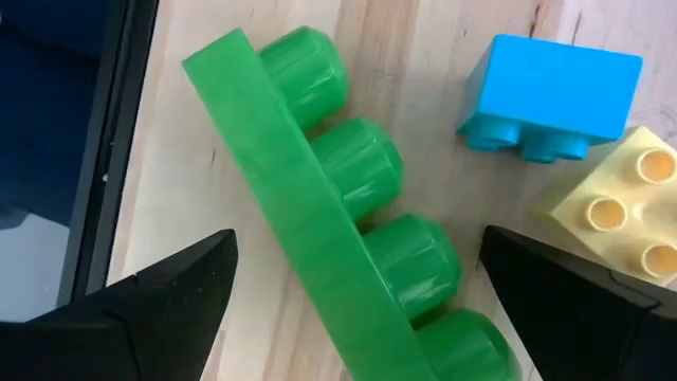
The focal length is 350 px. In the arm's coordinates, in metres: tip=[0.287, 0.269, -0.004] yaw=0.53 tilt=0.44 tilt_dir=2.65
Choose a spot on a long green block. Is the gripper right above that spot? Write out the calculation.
Long green block: pixel (339, 223)
Where the gripper would land: (370, 247)
Offset right in the image: about -0.003 m
Offset up in the image: about 0.010 m
Image right, in the arm's axes = (cos(yaw), sin(yaw)) = (cos(0.53), sin(0.53)) = (0.863, 0.506)
Image up, in the arm's axes = (-sin(yaw), cos(yaw)) = (-0.506, 0.863)
Move = offset right * image right + offset up * image up = -0.003 * (0.863, 0.506) + 0.010 * (-0.506, 0.863) = (-0.008, 0.007) m
Goal = tip + move = (0.287, 0.269) + (-0.008, 0.007) = (0.279, 0.276) m
Distance to move = sqrt((-0.008)^2 + 0.007^2) = 0.011 m
Lined up (within 0.02 m)? 0.011 < 0.02, so yes
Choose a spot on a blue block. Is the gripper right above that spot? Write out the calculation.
Blue block: pixel (555, 96)
Where the gripper would land: (370, 247)
Offset right in the image: about 0.044 m
Offset up in the image: about 0.038 m
Image right, in the arm's axes = (cos(yaw), sin(yaw)) = (cos(0.53), sin(0.53)) = (0.863, 0.506)
Image up, in the arm's axes = (-sin(yaw), cos(yaw)) = (-0.506, 0.863)
Move = offset right * image right + offset up * image up = 0.044 * (0.863, 0.506) + 0.038 * (-0.506, 0.863) = (0.019, 0.055) m
Goal = tip + move = (0.287, 0.269) + (0.019, 0.055) = (0.306, 0.324) m
Distance to move = sqrt(0.019^2 + 0.055^2) = 0.058 m
Lined up (within 0.02 m)? 0.058 >= 0.02, so no
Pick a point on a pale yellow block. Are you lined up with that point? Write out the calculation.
Pale yellow block: pixel (624, 213)
Where the gripper would land: (370, 247)
Offset right in the image: about 0.062 m
Offset up in the image: about 0.012 m
Image right, in the arm's axes = (cos(yaw), sin(yaw)) = (cos(0.53), sin(0.53)) = (0.863, 0.506)
Image up, in the arm's axes = (-sin(yaw), cos(yaw)) = (-0.506, 0.863)
Move = offset right * image right + offset up * image up = 0.062 * (0.863, 0.506) + 0.012 * (-0.506, 0.863) = (0.047, 0.042) m
Goal = tip + move = (0.287, 0.269) + (0.047, 0.042) = (0.334, 0.311) m
Distance to move = sqrt(0.047^2 + 0.042^2) = 0.063 m
Lined up (within 0.02 m)? 0.063 >= 0.02, so no
